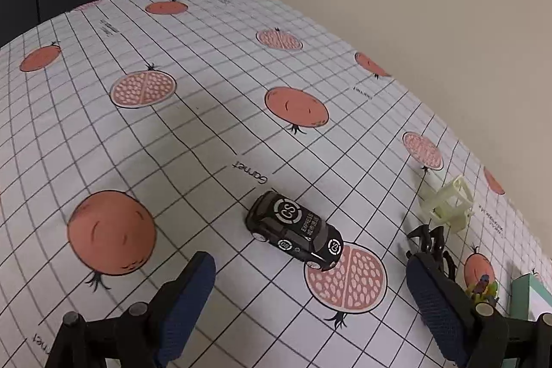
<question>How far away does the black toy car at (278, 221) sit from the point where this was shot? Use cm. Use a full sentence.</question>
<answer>The range from the camera to the black toy car at (278, 221) is 16.6 cm.</answer>
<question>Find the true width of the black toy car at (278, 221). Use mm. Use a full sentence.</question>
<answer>The black toy car at (278, 221) is roughly 33 mm across.</answer>
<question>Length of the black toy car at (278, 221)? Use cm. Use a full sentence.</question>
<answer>From one end to the other, the black toy car at (278, 221) is roughly 7.1 cm.</answer>
